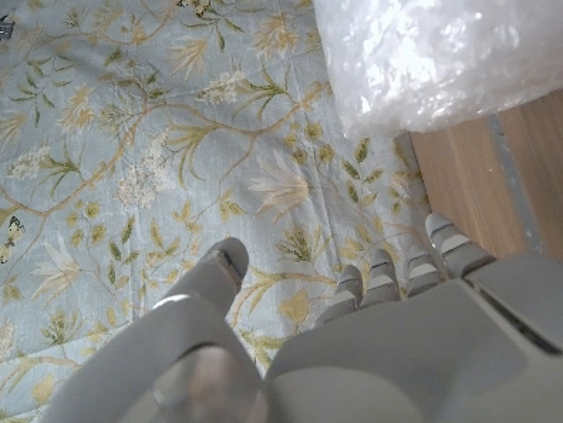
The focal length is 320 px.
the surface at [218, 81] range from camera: 66 cm
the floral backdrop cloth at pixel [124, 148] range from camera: 66 cm
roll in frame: 1
